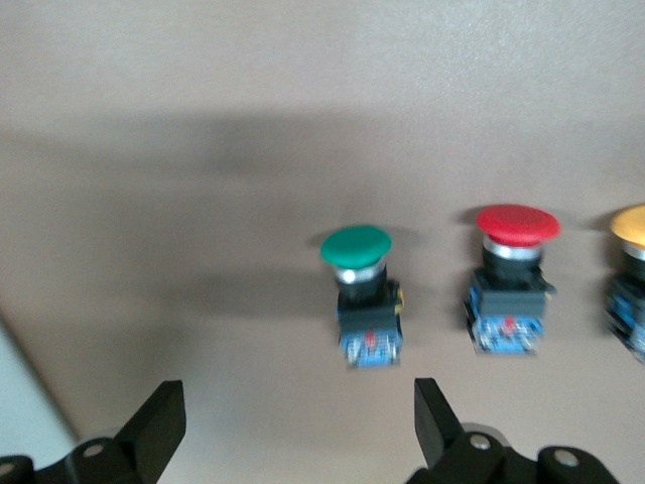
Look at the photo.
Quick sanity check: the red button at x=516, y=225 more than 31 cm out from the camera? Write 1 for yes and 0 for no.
0
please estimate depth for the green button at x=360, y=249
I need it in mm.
197 mm
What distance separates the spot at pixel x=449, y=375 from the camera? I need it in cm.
24.9 cm
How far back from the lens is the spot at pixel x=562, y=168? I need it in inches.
7.6 in
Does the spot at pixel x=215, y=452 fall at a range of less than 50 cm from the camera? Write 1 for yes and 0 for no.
1
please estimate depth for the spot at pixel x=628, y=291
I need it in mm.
195 mm
